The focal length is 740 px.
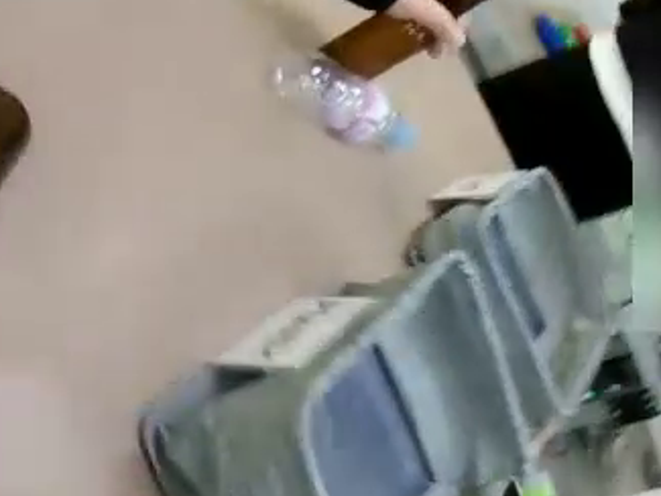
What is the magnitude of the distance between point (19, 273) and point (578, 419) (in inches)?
74.25

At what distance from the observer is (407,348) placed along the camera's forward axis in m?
0.621

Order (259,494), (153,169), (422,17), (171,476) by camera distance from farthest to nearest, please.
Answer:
(422,17) → (153,169) → (171,476) → (259,494)

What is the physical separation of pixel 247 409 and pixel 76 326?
117mm

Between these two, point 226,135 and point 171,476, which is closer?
point 171,476

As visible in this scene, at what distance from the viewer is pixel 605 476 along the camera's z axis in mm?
3218

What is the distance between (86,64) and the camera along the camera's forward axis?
0.498m

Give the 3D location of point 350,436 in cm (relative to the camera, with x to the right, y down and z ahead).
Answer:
(1.7, 14.5, 55.9)

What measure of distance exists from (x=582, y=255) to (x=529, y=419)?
0.296m

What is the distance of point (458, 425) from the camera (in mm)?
628

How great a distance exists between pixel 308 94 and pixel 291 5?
0.116 m

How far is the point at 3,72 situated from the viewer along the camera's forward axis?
0.439m

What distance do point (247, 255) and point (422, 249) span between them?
23.0cm

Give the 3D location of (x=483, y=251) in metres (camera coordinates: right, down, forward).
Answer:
(0.143, 0.001, 0.682)

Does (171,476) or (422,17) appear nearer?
(171,476)

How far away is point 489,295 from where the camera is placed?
686 mm

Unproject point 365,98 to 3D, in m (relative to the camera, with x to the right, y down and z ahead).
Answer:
(0.035, -0.145, 0.705)

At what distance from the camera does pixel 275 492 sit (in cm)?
36.7

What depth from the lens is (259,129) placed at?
62.3cm

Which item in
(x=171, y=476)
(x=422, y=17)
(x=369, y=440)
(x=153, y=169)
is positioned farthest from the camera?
(x=422, y=17)

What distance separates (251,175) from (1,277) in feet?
0.809

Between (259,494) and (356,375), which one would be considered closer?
(259,494)

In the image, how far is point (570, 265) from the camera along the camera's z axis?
0.924m
